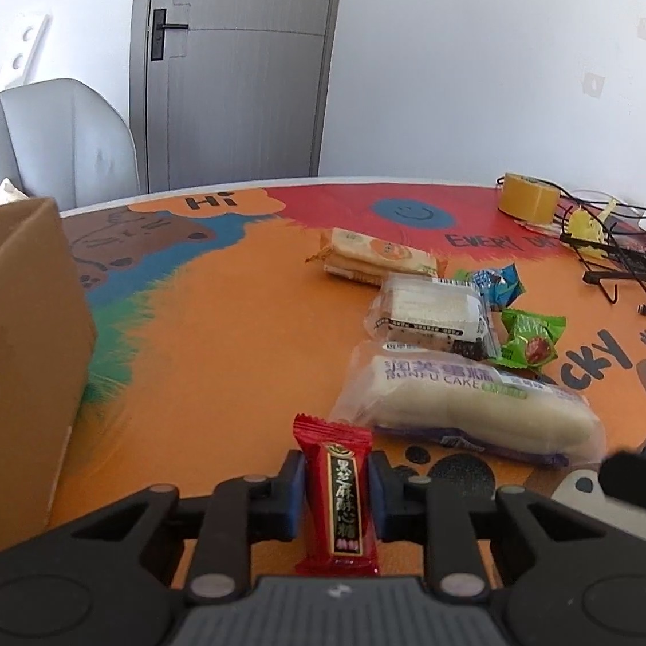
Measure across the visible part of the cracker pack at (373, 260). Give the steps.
Actual span ≈ 3.4 cm
Opposite edges: (368, 284), (379, 239)
Span in the image = √((379 - 368)² + (284 - 239)²) = 46 px
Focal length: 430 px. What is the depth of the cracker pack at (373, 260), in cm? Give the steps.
Depth = focal length · actual span / span in the image = 430 · 3.4 / 46 = 31.8 cm
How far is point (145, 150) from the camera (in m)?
1.523
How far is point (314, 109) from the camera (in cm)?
174.2
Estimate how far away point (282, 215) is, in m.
0.399
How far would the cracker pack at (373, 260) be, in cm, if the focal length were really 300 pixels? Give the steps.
Depth = focal length · actual span / span in the image = 300 · 3.4 / 46 = 22.2 cm
